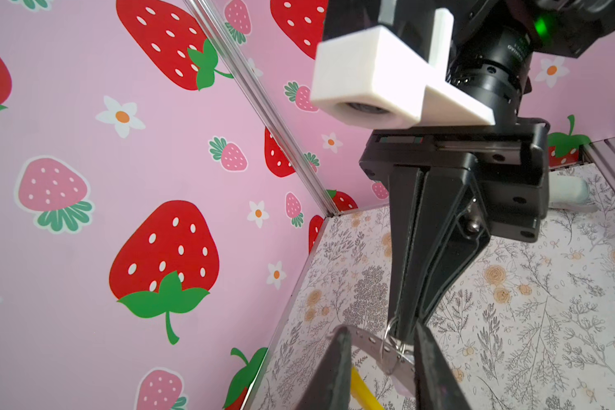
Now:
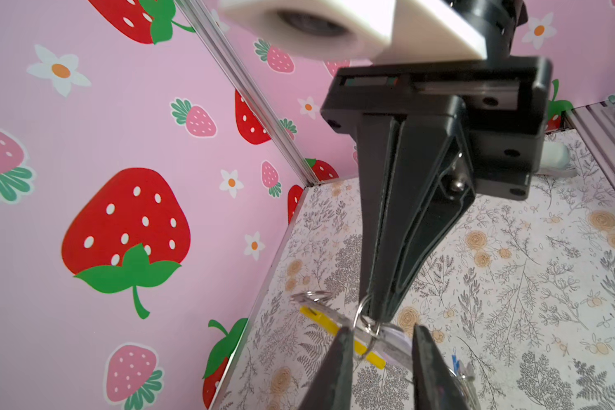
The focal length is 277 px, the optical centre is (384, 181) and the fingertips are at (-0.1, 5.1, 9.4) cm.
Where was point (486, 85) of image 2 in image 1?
[495, 144]
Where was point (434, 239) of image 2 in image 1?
[452, 273]
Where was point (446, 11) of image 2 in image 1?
[460, 94]
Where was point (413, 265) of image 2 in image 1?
[435, 294]
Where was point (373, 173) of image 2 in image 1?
[401, 213]
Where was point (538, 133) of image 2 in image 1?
[540, 183]
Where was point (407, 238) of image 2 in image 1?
[429, 269]
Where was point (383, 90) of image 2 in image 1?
[411, 147]
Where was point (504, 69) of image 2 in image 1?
[508, 133]
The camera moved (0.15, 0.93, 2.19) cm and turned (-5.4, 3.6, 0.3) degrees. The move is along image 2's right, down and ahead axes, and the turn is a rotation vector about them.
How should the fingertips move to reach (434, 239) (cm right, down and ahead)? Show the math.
Match in image 1: (452, 273)
Lens distortion: small, but non-square pixels can throw off triangulation
Depth by eye: about 13.7 cm
Right of the camera: about 2.5 cm
Down from the camera: about 2.7 cm
From the fingertips = (right, down, depth) - fingertips = (2.5, 2.7, 13.7) - (-0.1, 5.1, 9.4) = (2.6, -2.4, 4.3) cm
Between the fingers? no
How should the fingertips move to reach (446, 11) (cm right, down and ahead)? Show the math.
Match in image 1: (460, 94)
Lens distortion: small
Corrected for the turn = (460, 94) rotated by (5.4, -3.6, -0.3) degrees = (443, 66)
Disparity in y = 66 - 11 = 55 px
Pixels from centre = 66 - 181 = -115 px
Depth = (focal length * move down - pixels from centre * move ahead) / disparity = (277 * 0.93 - (-115) * 2.19) / 55 = (257.61 - (-251.85)) / 55 = 509.46 / 55 = 9.3 cm
Right of the camera: about 2.1 cm
Down from the camera: about -5.4 cm
From the fingertips = (right, down, depth) - fingertips = (2.1, -5.4, 9.3) - (-0.1, 5.1, 9.4) = (2.2, -10.5, -0.1) cm
Between the fingers? no
